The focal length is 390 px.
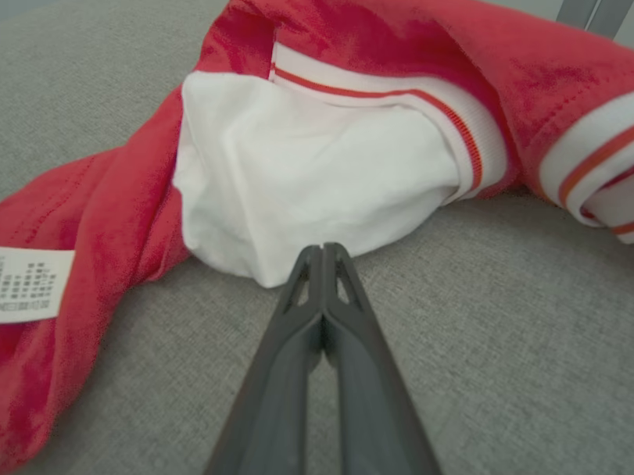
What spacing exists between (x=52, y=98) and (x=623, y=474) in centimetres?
31.2

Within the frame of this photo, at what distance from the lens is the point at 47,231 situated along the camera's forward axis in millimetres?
132

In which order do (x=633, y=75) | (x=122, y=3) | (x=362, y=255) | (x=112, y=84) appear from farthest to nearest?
1. (x=122, y=3)
2. (x=112, y=84)
3. (x=362, y=255)
4. (x=633, y=75)

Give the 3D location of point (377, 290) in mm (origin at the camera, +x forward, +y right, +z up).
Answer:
(140, 22, -19)

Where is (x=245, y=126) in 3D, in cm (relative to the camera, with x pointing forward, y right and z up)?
(14.3, -2.7, 4.2)

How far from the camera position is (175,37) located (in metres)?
0.277

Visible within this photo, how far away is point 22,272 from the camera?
0.122m

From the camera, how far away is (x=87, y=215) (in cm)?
12.8

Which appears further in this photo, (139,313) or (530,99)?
(139,313)

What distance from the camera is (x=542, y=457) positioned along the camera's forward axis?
4.23 inches

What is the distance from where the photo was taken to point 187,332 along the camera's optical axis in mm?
132

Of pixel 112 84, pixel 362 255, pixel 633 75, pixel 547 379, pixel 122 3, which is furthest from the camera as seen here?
pixel 122 3

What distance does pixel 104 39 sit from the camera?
280mm

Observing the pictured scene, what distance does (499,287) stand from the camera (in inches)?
5.52

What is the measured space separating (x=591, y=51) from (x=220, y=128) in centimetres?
11.6

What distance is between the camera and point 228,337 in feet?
0.428

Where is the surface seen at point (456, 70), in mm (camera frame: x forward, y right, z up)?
(138, 50, 61)

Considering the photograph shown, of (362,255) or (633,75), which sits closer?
(633,75)

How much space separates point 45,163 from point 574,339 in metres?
0.241

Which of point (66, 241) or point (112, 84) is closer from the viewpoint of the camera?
point (66, 241)

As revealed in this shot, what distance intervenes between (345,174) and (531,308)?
7.9cm

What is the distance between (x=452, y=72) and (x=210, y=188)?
0.097 metres

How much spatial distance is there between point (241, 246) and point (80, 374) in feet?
0.200
